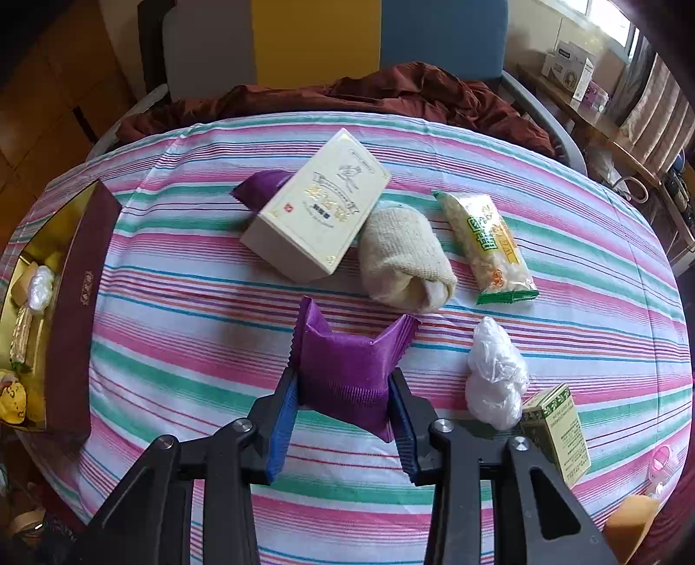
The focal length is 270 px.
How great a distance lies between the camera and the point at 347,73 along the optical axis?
1.848ft

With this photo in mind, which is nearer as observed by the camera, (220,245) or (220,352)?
(220,352)

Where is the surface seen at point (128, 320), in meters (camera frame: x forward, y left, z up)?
(0.172, 0.179, -0.014)

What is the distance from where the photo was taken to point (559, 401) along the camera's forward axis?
11.7 centimetres

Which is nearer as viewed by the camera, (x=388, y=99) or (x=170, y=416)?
(x=170, y=416)

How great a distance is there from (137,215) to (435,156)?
34.2 centimetres

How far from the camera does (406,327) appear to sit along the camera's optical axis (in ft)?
0.42

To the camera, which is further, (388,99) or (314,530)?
(388,99)

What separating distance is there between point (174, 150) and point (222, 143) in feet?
0.31

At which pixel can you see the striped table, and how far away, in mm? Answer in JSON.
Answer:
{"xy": [565, 313], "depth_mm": 173}

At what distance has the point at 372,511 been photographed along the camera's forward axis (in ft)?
0.40

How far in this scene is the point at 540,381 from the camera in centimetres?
15.3

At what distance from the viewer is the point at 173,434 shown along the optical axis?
0.14m

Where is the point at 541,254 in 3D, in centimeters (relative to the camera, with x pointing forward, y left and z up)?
(19.7, -18.7, 4.6)

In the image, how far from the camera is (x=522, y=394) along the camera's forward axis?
128 millimetres

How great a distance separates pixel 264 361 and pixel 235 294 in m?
0.06

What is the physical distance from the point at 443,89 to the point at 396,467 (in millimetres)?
556

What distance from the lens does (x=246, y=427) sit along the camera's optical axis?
7.5cm
